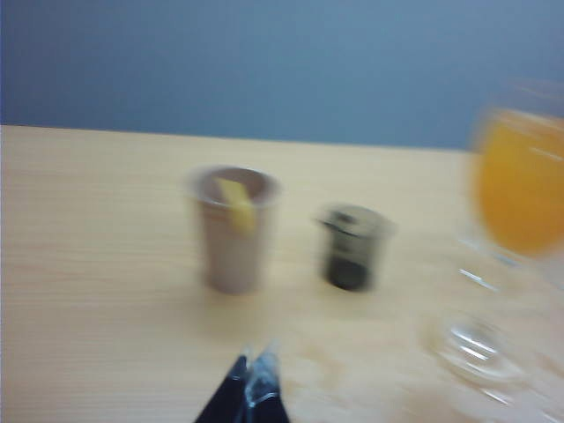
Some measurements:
So how far away from us is the spot at (292, 20) in this picture?
Approx. 24.7 inches

So how far away from us is the spot at (492, 40) in this picture?
Approx. 26.8 inches

So how far away from us is the spot at (239, 313) in this picture?
Approx. 13.0 inches

So how far away from us is the spot at (362, 404) in this picture?
Approx. 10.5 inches

So how far away from us is the spot at (268, 303) in this picture?
Approx. 13.6 inches

So how far away from us is the spot at (327, 17) in this picture?
Approx. 24.8 inches

